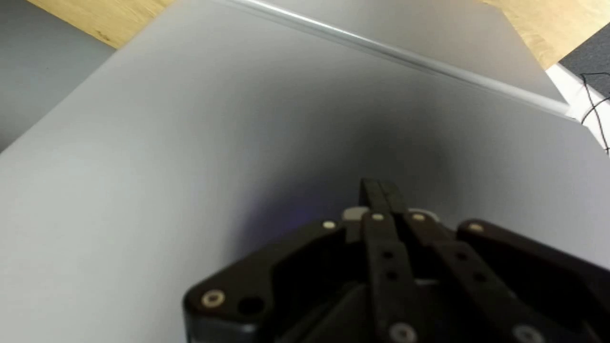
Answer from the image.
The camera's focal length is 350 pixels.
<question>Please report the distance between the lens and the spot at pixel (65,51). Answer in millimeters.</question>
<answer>The spot at pixel (65,51) sits about 792 millimeters away.</answer>
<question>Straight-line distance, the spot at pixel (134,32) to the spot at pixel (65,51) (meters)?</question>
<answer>Best guess: 0.222 meters.</answer>
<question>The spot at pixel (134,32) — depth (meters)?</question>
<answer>Somewhere near 0.700 meters.</answer>
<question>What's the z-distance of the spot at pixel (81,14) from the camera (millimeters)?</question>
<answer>The depth is 688 millimeters.</answer>
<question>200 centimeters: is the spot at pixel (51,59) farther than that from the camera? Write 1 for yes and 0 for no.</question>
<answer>0</answer>
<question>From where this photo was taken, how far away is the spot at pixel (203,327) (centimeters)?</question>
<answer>Somewhere near 8.0 centimeters.</answer>
